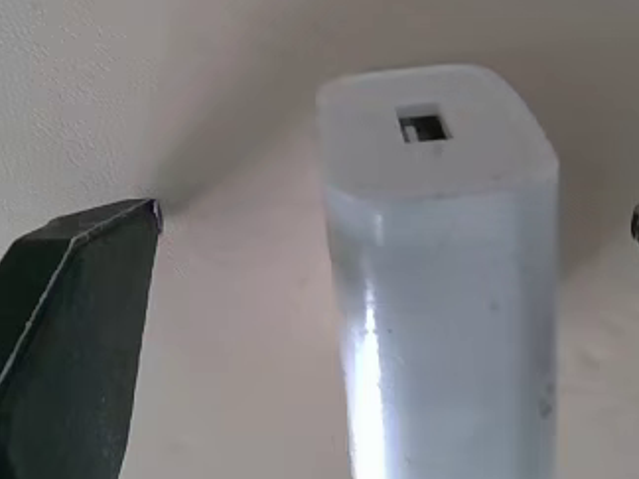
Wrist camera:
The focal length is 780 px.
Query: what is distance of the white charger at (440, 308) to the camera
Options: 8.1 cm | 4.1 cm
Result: 8.1 cm
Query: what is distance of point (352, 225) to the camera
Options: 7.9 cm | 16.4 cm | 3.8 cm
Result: 7.9 cm
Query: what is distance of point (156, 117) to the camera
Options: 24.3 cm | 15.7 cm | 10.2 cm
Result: 10.2 cm
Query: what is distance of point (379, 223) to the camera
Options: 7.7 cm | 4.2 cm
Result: 7.7 cm
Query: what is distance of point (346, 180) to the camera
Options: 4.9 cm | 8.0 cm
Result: 8.0 cm
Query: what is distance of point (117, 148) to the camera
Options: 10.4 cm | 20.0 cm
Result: 10.4 cm
